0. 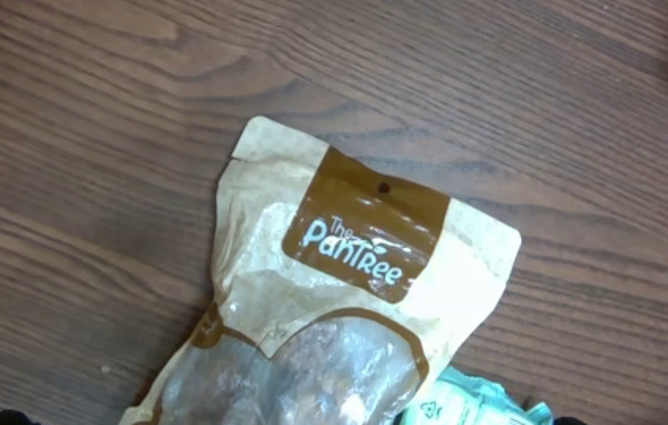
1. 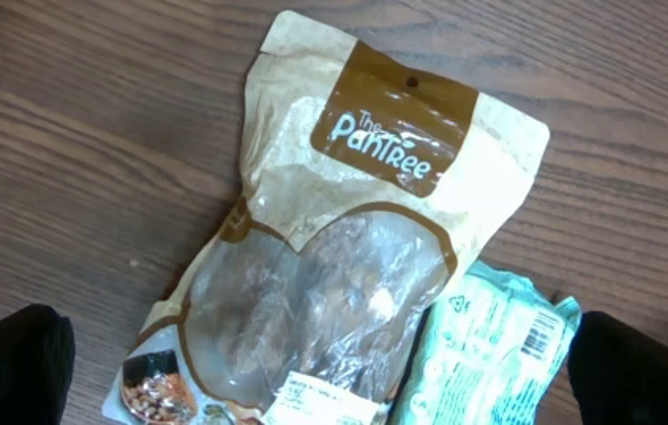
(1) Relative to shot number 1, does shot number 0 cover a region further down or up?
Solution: up
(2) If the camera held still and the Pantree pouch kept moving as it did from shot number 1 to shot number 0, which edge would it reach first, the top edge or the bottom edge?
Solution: the bottom edge
